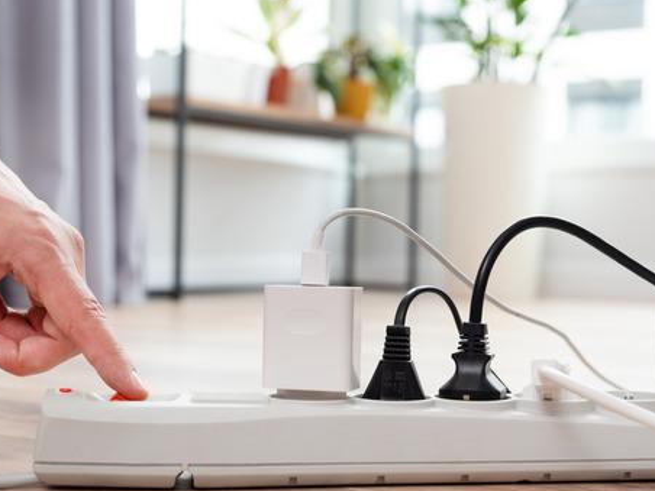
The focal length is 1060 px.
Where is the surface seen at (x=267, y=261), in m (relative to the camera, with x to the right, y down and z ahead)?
(-0.20, 0.05, 3.53)

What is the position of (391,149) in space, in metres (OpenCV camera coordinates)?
(0.24, -0.35, 3.86)

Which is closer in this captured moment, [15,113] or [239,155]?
[15,113]

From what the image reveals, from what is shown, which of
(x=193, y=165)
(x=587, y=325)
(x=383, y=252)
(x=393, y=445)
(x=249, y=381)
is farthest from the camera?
(x=383, y=252)

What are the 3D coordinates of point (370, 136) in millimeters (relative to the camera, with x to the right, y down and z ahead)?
(147, -372, 3632)

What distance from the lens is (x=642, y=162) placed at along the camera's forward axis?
3343 millimetres

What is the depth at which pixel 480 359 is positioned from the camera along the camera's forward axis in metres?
0.67

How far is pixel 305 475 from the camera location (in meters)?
0.63

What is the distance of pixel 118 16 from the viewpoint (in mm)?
2524

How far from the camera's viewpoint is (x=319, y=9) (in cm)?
372

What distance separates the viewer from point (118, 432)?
24.2 inches

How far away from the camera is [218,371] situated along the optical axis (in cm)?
134

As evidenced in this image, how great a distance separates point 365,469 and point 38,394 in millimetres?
567

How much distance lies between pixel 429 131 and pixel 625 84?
0.76 meters

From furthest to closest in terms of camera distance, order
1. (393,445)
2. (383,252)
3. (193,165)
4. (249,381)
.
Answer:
(383,252) > (193,165) > (249,381) > (393,445)

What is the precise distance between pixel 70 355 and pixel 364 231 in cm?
326

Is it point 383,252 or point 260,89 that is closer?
point 260,89

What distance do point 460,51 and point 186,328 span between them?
216cm

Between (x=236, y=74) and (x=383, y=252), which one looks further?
(x=383, y=252)

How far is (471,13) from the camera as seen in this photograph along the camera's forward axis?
3407 millimetres

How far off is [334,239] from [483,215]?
779mm

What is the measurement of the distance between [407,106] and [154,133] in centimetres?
121

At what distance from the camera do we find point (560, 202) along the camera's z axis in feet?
11.5
